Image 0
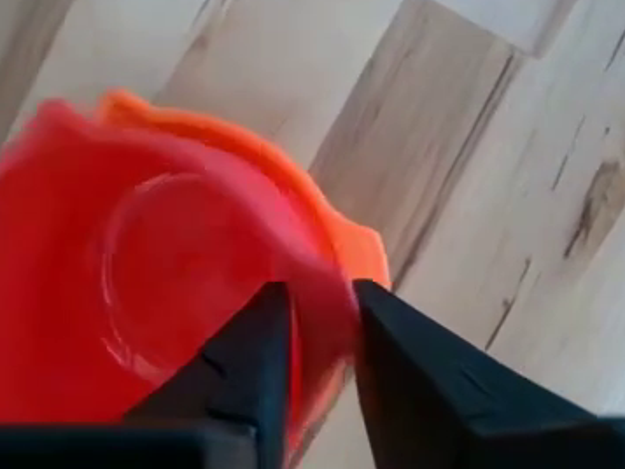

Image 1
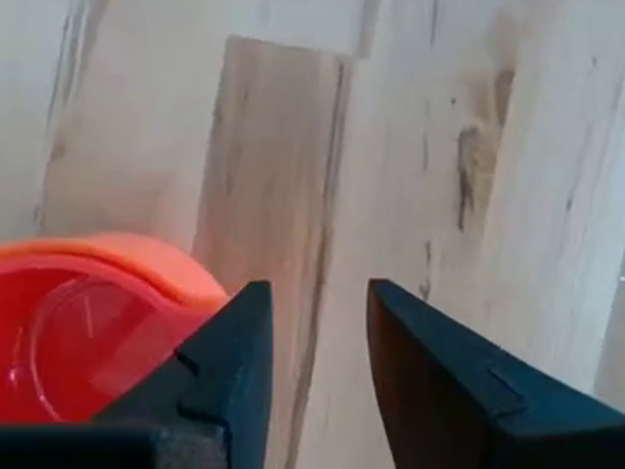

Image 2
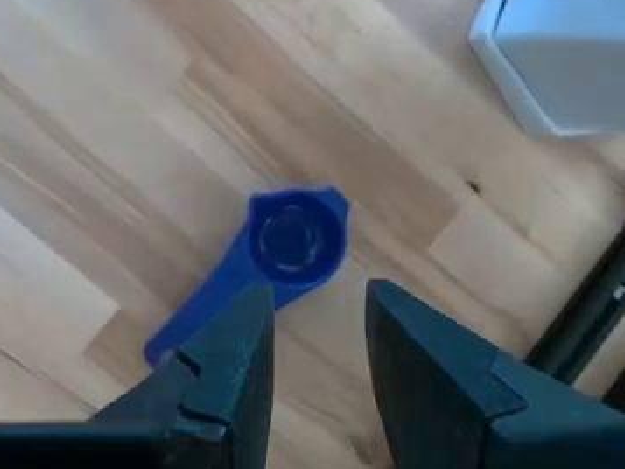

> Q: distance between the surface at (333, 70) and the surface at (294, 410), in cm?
About 19.3 cm.
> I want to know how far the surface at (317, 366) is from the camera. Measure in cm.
About 32.4 cm.
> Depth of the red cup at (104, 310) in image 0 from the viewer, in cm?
About 15.1 cm.
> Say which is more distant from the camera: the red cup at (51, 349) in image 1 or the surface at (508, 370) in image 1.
The red cup at (51, 349) in image 1.
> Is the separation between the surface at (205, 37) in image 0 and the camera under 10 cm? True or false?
False.
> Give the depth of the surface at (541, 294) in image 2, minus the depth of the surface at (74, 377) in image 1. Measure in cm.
17.6 cm.
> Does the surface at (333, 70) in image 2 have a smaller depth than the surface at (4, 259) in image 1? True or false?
False.
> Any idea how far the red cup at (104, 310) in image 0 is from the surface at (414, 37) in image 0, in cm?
About 11.9 cm.
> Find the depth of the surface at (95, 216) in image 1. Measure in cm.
About 17.6 cm.
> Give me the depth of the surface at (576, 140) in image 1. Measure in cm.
About 17.8 cm.
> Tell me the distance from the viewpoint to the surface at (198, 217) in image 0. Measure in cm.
About 14.2 cm.
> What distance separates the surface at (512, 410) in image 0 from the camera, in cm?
About 6.2 cm.
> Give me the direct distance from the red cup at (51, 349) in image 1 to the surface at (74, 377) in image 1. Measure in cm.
About 1.1 cm.
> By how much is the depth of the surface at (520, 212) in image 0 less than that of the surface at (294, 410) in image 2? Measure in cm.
14.6 cm.
